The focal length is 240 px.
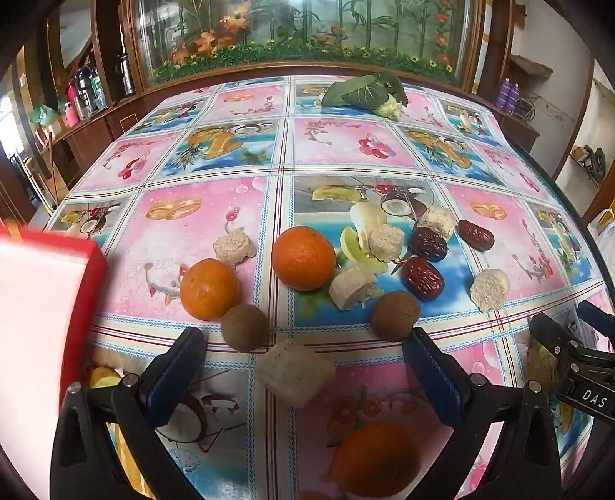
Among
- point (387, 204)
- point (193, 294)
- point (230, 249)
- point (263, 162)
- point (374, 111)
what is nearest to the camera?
point (193, 294)

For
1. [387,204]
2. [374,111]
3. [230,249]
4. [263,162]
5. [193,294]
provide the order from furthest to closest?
1. [374,111]
2. [263,162]
3. [387,204]
4. [230,249]
5. [193,294]

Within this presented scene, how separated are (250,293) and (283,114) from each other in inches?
10.99

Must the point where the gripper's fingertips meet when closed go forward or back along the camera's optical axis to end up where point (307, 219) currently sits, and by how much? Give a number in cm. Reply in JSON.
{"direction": "forward", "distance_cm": 3.2}

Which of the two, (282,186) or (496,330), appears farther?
(282,186)

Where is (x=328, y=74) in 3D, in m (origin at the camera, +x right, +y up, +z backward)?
(0.109, 0.877, -0.864)

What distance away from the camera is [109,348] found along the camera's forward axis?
10.2 centimetres

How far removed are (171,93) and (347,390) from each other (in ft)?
4.57

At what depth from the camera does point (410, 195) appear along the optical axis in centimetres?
18.2

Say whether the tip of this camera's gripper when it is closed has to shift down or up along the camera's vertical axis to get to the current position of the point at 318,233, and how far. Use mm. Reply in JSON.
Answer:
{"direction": "up", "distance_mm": 48}

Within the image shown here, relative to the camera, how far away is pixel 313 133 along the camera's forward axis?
249mm

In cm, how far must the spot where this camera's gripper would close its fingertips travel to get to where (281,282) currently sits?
2.6

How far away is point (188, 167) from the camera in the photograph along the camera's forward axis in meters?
0.21

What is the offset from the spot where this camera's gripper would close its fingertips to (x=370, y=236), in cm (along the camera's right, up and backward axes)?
(4.1, 4.9, -1.1)

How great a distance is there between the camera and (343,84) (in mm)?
292

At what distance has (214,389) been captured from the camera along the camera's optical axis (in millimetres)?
97

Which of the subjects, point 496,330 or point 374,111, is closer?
point 496,330

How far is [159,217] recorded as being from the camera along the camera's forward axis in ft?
0.55

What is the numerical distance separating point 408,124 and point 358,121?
87mm

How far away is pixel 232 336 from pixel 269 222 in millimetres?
87

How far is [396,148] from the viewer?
23.4 centimetres

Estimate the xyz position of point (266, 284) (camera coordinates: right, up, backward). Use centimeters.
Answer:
(-2.2, -1.4, -13.3)

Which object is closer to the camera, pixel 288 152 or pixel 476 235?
pixel 476 235

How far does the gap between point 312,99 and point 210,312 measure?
0.38 meters

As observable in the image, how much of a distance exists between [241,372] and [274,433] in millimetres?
34

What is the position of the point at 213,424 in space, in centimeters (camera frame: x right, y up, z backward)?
(-4.3, -7.7, -8.6)

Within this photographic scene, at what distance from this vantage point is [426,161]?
221mm
